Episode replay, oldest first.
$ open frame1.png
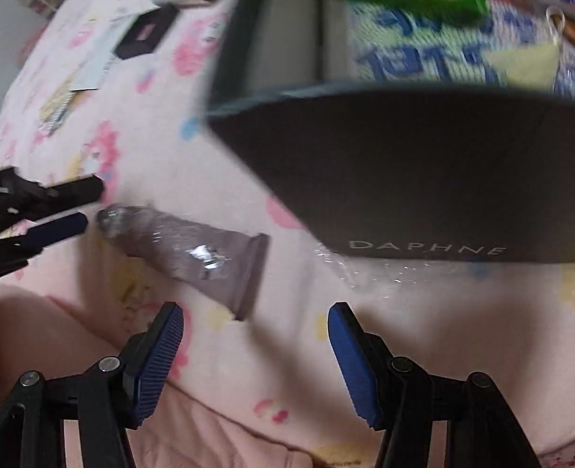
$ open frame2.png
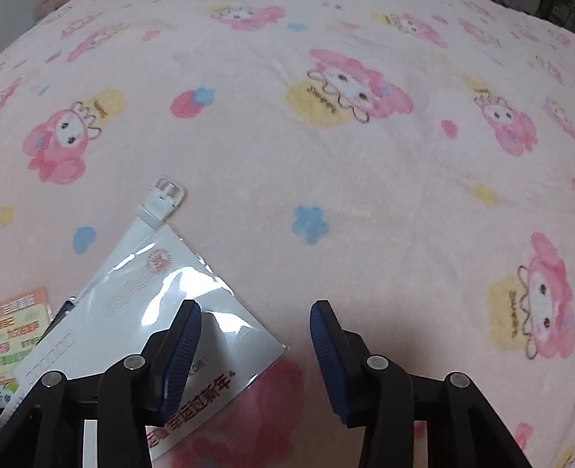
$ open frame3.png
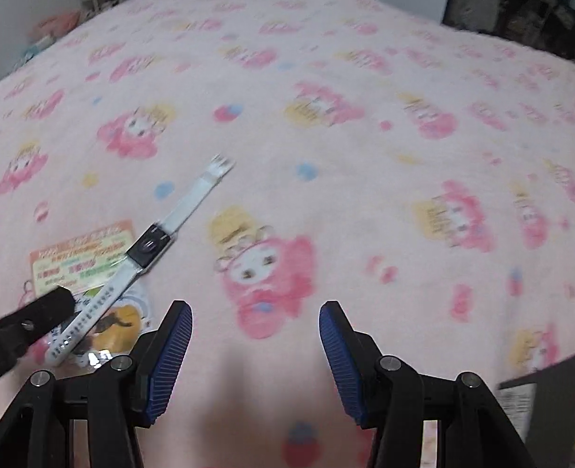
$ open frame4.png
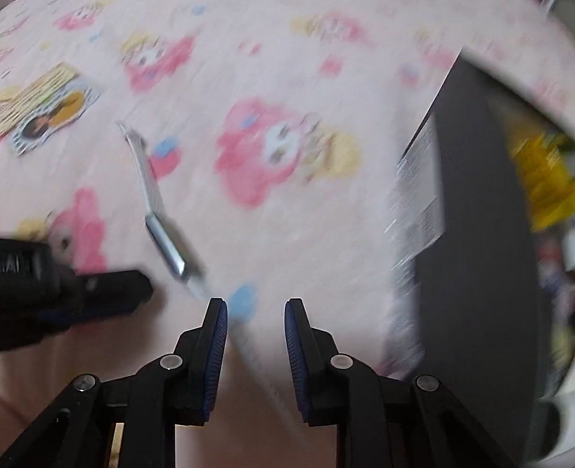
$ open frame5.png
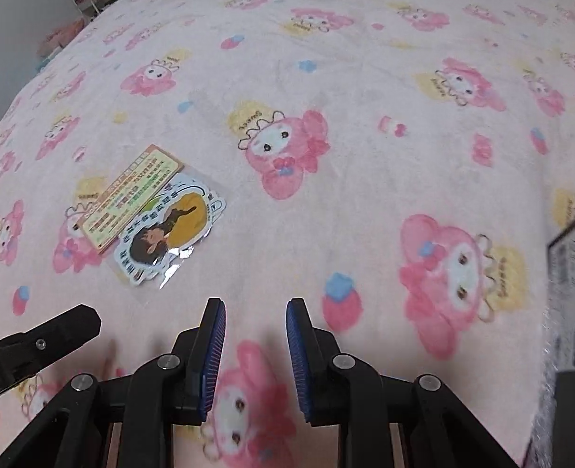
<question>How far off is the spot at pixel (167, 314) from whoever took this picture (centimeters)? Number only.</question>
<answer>17.8</answer>
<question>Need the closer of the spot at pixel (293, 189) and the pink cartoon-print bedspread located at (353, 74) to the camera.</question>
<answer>spot at pixel (293, 189)</answer>
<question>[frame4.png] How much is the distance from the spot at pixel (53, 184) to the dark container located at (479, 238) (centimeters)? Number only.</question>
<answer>26.1</answer>
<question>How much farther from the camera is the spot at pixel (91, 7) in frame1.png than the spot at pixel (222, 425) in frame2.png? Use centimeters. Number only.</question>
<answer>25.3</answer>
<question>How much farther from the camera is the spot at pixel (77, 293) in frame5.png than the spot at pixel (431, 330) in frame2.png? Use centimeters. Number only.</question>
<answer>6.5</answer>
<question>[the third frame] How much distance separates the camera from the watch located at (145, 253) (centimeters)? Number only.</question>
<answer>21.1</answer>
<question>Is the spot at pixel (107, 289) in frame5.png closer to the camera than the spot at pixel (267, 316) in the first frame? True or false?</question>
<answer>false</answer>
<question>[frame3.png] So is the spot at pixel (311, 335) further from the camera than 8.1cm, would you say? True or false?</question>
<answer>true</answer>
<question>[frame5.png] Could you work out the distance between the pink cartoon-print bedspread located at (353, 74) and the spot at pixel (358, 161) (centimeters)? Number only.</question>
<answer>10.7</answer>
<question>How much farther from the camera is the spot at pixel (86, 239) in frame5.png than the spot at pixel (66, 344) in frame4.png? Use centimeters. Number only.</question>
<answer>8.2</answer>
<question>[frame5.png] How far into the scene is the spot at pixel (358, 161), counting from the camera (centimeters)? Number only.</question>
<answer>20.6</answer>
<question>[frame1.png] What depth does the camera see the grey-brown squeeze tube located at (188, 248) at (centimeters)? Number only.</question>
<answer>16.3</answer>
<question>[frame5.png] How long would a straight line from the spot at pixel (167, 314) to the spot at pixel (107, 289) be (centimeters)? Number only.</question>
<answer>5.9</answer>
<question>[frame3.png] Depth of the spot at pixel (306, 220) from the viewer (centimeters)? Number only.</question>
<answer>24.0</answer>
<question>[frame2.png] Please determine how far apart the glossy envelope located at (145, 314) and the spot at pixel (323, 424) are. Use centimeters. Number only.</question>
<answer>9.7</answer>
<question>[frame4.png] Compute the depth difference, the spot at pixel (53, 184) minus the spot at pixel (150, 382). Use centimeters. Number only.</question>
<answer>9.6</answer>
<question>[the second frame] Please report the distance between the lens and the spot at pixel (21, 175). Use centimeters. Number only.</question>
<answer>15.2</answer>
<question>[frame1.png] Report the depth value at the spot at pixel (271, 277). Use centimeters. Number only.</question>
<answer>14.6</answer>
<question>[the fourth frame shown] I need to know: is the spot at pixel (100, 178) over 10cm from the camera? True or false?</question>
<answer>true</answer>
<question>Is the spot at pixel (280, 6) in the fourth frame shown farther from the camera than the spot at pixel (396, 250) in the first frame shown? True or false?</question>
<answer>true</answer>
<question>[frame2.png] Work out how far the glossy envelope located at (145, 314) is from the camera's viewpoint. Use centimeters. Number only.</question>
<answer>12.3</answer>
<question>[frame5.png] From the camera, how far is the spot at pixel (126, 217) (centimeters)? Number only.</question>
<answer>21.5</answer>
